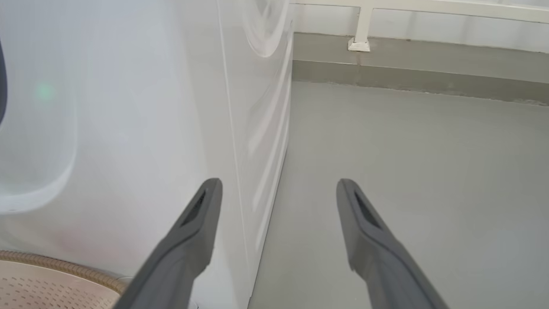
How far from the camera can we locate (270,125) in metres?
0.437

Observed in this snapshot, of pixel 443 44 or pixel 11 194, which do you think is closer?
pixel 11 194

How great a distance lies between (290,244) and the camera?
549 millimetres

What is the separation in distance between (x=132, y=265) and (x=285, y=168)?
17.33 inches

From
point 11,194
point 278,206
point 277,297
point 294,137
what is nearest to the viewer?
point 11,194

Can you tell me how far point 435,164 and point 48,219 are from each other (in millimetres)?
778

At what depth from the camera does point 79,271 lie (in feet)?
1.118

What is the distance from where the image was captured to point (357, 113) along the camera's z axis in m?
0.905

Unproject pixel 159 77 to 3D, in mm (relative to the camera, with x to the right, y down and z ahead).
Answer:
(-62, -41, 155)

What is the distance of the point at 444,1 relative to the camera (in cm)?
96.1

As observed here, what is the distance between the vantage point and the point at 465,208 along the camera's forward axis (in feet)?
2.039

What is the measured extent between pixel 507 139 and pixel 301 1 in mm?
800

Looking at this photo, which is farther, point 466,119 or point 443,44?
point 443,44

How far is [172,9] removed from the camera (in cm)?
13.3

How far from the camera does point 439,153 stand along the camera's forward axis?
2.493ft

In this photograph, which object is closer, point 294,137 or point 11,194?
point 11,194

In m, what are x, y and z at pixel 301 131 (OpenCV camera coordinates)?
(0.075, -0.064, 0.828)

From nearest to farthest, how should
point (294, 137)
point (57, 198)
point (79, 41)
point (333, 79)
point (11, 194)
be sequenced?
point (79, 41)
point (57, 198)
point (11, 194)
point (294, 137)
point (333, 79)

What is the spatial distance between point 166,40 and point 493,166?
0.843m

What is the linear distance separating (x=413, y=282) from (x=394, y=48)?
117.6 centimetres

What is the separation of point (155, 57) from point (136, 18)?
0.019 metres

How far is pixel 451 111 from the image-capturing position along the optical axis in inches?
35.99

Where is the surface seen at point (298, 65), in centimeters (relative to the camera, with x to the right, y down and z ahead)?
(8.2, -31.4, 103.1)
